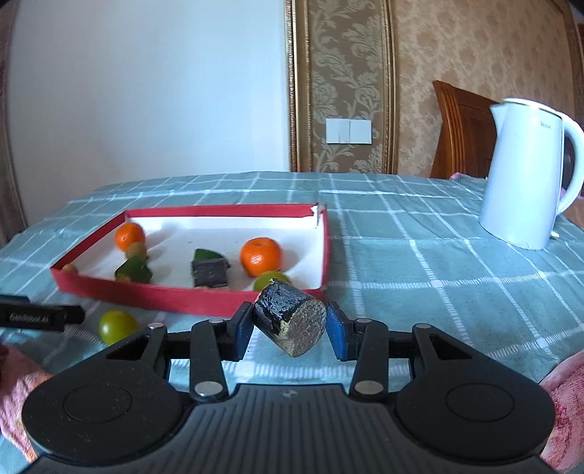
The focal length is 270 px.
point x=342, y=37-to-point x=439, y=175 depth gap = 27.1 centimetres
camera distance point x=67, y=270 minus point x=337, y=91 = -58.1 centimetres
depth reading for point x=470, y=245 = 32.9 centimetres
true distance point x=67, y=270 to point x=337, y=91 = 90.9 centimetres
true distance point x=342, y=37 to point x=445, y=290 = 91.1 centimetres
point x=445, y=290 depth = 24.8 centimetres
